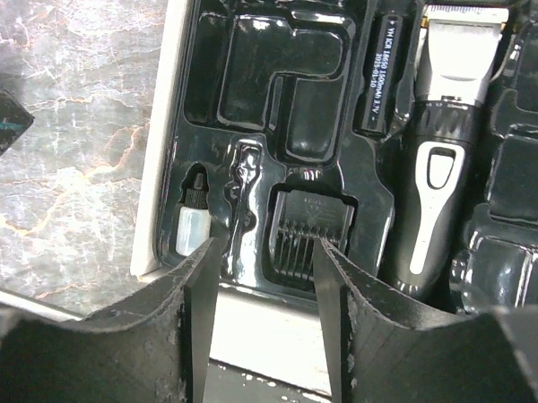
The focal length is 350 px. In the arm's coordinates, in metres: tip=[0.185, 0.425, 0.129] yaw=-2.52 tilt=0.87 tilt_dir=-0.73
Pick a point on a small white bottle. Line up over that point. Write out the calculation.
Small white bottle: pixel (195, 219)
Going straight down, the gripper lands at: (294, 231)
Offset right in the image: about -0.063 m
Offset up in the image: about 0.007 m
Image right, in the arm's axes = (cos(yaw), sin(yaw)) = (cos(-2.52), sin(-2.52)) = (-0.813, -0.582)
Image up, in the arm's axes = (-sin(yaw), cos(yaw)) = (0.582, -0.813)
Move = offset right * image right + offset up * image up = -0.063 * (-0.813, -0.582) + 0.007 * (0.582, -0.813) = (0.055, 0.031) m
Target = tip + move = (0.185, 0.425) + (0.055, 0.031) = (0.240, 0.456) m
Distance to move = sqrt(0.055^2 + 0.031^2) = 0.063 m
Lined up before moving (within 0.02 m)? 0.063 >= 0.02, so no
